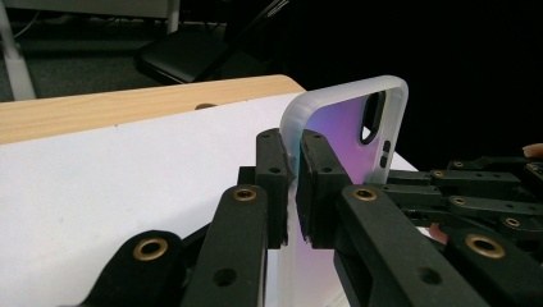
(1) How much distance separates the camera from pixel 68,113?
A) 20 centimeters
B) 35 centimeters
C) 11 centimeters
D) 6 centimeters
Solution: B
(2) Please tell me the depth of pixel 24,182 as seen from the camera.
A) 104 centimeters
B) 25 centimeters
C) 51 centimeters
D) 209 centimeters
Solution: B
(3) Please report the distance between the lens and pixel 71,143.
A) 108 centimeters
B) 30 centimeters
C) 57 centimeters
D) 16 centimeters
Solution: B
